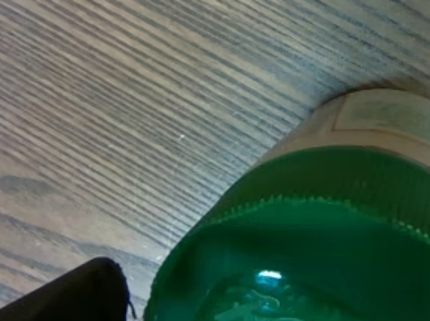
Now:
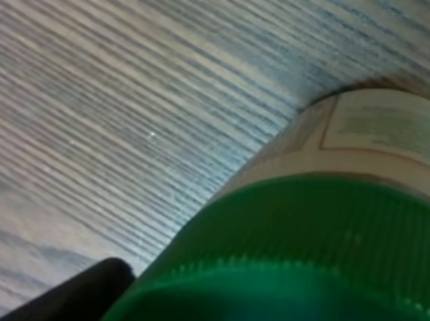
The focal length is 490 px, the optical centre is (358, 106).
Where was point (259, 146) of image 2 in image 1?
[275, 141]
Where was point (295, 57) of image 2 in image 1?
[307, 65]
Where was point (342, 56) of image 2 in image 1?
[348, 62]
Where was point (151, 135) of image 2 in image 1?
[180, 137]
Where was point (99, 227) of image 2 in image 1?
[134, 222]
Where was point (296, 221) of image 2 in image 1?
[317, 174]
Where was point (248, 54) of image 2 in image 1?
[267, 63]
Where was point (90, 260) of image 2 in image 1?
[125, 253]
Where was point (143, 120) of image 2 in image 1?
[174, 124]
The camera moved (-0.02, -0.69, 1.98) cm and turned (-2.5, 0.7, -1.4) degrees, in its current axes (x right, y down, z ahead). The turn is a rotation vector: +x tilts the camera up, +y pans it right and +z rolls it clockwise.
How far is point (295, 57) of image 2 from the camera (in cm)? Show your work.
In image 1: (307, 65)
Lens distortion: small
With the camera's turn undone = (307, 65) rotated by (2.5, -0.7, 1.4) degrees = (302, 42)
Shift in y = 42 - 57 = -15 px
Pixels from centre = 42 - 106 = -64 px
Depth = (focal length * move down - pixels from centre * move ahead) / shift = (490 * (-0.69) - (-64) * 1.98) / (-15) = (-338.1 - (-126.72)) / (-15) = -211.38 / (-15) = 14.1 cm
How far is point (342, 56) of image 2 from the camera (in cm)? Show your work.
In image 1: (348, 62)
Lens distortion: small
With the camera's turn undone = (348, 62) rotated by (2.5, -0.7, 1.4) degrees = (343, 40)
Shift in y = 40 - 56 = -16 px
Pixels from centre = 40 - 106 = -66 px
Depth = (focal length * move down - pixels from centre * move ahead) / shift = (490 * (-0.69) - (-66) * 1.98) / (-16) = (-338.1 - (-130.68)) / (-16) = -207.42 / (-16) = 13.0 cm
